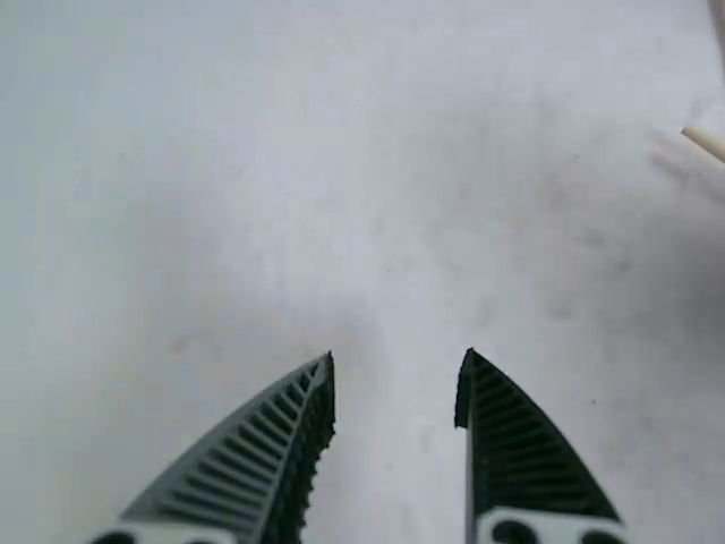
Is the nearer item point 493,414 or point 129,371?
point 493,414

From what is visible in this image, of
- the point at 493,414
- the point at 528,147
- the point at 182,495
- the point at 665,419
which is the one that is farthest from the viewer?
the point at 528,147

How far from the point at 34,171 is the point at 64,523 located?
0.150 m

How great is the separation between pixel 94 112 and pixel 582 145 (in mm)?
212

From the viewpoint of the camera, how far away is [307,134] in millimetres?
213

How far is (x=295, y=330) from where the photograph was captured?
19.0 centimetres

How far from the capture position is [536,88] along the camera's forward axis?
20.0cm

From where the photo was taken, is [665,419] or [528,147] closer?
[665,419]

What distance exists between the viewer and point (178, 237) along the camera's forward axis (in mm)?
210

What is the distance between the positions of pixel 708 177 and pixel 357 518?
16.7cm

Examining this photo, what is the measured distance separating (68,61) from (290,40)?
11.3 centimetres

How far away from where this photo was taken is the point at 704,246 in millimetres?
172

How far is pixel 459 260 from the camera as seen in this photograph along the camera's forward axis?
18.6 cm

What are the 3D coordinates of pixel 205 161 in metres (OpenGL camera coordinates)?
(-0.067, 0.047, -0.218)

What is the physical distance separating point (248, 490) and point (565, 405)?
0.116 m

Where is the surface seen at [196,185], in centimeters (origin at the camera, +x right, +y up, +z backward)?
(-7.0, 3.6, -21.6)

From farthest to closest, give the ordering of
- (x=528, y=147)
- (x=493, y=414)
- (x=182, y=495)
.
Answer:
(x=528, y=147) > (x=493, y=414) > (x=182, y=495)

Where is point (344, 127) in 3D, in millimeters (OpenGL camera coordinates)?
(-8, 59, -211)

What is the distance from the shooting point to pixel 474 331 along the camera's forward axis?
0.584 feet

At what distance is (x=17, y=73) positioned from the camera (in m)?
0.253

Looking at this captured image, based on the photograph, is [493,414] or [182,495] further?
[493,414]

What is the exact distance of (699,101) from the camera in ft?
0.612

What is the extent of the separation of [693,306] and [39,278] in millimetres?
249
